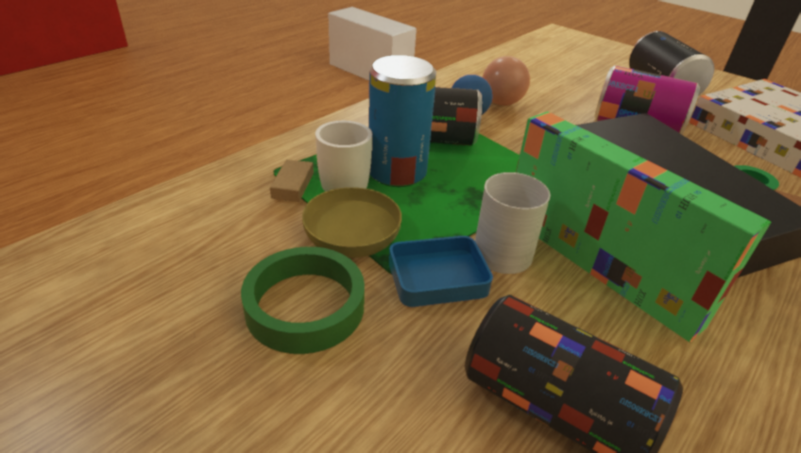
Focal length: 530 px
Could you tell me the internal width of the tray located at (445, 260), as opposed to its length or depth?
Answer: 2.3in
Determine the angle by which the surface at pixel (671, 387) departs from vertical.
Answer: 84°
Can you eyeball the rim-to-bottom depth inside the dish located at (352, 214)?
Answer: 0.5in
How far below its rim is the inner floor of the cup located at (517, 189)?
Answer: 2.7in
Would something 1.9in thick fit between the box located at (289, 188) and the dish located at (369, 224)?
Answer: no
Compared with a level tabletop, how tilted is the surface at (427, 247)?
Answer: 90°
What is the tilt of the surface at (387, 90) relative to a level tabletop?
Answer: 90°
